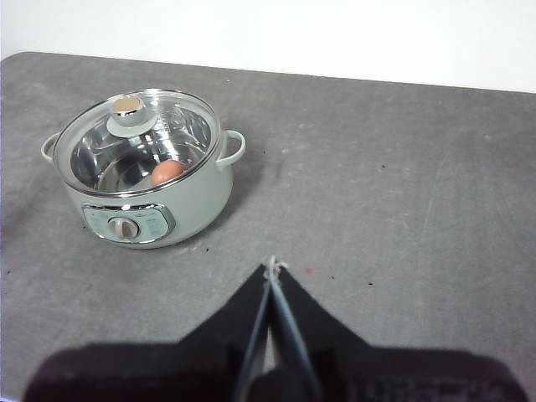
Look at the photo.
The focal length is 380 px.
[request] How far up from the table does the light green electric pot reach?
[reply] 17.9cm
